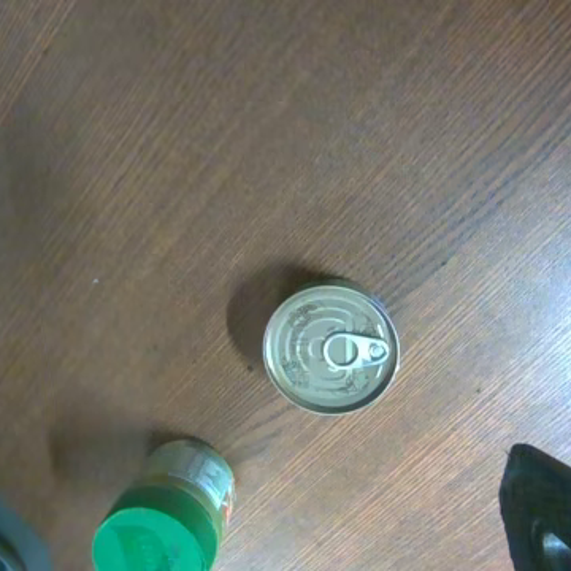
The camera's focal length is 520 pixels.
How far is the green-lidded jar located at (x=160, y=530) from the end of the gripper fingers?
Answer: roughly 20.7 cm
How far forward along the gripper's axis does the tin can located at (x=330, y=343) sit relative to the gripper's fingertips?
Answer: Estimated 17.9 cm.
Relative to my gripper, is the tin can located at (x=330, y=343) on the left or the right?
Answer: Hmm, right.
